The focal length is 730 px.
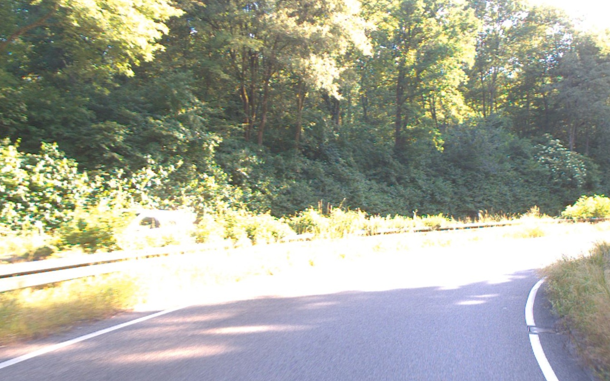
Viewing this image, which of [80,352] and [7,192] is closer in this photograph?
[80,352]

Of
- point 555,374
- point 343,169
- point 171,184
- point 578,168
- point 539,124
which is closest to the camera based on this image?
point 555,374

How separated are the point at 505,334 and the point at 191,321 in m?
4.19

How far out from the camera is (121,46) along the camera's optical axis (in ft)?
97.7

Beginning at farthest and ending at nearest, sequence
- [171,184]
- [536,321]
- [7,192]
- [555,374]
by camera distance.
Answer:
[171,184]
[7,192]
[536,321]
[555,374]

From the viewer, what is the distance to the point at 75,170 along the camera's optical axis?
94.1 ft

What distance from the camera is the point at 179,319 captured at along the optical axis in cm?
978

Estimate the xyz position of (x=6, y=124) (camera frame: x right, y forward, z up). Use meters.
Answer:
(-11.55, 28.79, 2.43)

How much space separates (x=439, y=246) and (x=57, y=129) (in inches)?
642

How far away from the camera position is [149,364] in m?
7.04

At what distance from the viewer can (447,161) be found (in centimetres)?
5457

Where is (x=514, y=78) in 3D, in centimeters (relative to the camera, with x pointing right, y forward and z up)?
(1975, 6857, 1001)

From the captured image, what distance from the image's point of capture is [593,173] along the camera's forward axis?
63.9m

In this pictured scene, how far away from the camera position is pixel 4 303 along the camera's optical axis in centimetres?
793

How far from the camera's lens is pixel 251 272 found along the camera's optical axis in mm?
15141

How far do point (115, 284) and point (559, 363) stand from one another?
20.5 ft

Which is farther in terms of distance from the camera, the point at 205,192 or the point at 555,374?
the point at 205,192

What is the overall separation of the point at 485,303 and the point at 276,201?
26440 millimetres

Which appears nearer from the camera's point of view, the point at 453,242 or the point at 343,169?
the point at 453,242

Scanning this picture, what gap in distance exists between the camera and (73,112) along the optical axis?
31.3 metres

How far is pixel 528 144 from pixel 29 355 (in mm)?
60340

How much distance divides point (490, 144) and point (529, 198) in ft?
20.9

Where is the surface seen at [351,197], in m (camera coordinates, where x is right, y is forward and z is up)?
(2.81, 44.21, -0.38)
